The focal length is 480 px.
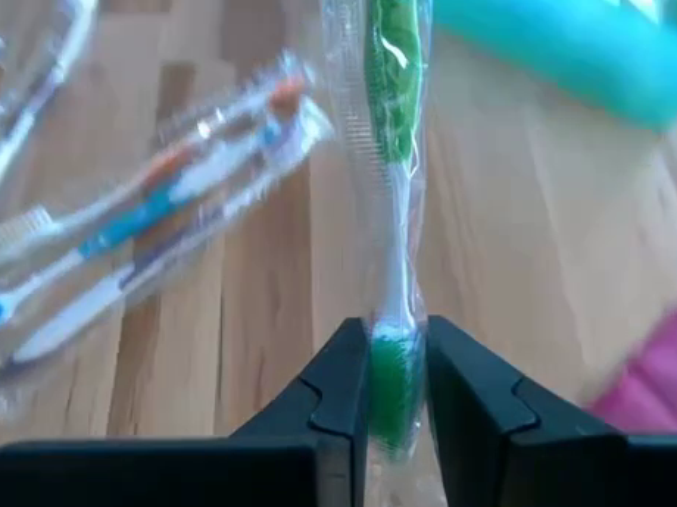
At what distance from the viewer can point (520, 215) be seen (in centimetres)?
26.5

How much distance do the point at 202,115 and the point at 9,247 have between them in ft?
0.387

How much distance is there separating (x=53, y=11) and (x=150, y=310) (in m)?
0.212

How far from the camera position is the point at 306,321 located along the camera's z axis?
0.230 metres

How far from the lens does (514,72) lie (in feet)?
1.021

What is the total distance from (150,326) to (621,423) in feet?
0.732

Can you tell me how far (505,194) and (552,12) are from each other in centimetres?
11.0

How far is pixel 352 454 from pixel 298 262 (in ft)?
0.602

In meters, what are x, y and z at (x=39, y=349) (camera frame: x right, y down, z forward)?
(-0.131, 0.042, 0.212)

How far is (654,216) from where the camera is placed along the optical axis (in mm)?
272

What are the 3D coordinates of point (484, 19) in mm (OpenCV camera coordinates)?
(94, -149, 299)

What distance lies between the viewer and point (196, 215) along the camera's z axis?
0.805 feet

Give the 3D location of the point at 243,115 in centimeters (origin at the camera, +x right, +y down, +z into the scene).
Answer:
(-5.4, -8.0, 27.6)

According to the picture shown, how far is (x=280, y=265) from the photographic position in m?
0.241

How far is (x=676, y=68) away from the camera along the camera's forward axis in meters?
0.255

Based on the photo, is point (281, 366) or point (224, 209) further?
point (224, 209)

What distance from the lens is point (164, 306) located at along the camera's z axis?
0.227 m

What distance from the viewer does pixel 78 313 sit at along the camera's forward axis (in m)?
0.219

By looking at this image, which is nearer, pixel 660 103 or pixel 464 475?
pixel 464 475

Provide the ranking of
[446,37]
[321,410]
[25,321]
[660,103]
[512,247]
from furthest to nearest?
[446,37], [660,103], [512,247], [25,321], [321,410]

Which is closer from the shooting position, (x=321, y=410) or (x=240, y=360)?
(x=321, y=410)

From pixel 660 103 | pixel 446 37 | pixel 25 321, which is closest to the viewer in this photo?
pixel 25 321

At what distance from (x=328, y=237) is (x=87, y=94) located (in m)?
0.162
